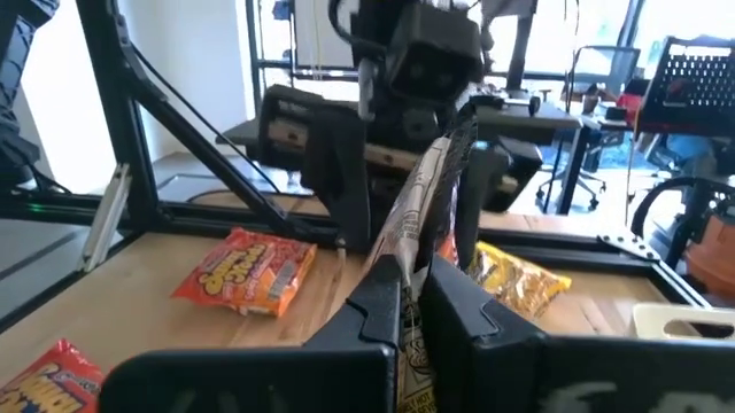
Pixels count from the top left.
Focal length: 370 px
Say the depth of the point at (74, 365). Maybe 295 mm.
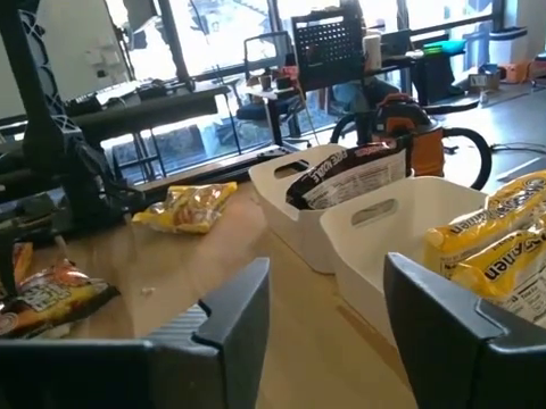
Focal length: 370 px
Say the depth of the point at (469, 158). Maybe 2667 mm.
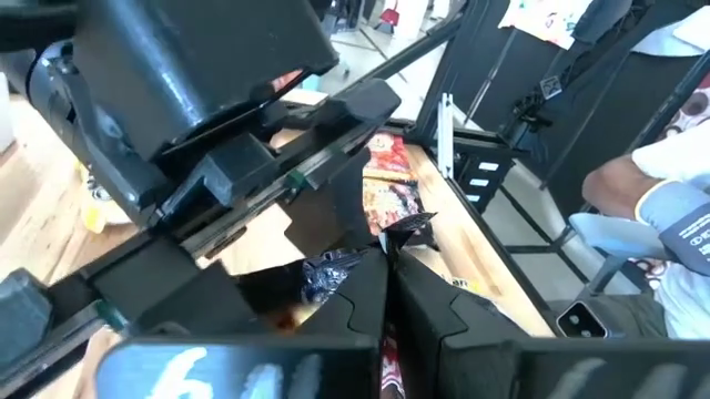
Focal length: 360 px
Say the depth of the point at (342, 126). Maybe 164 mm.
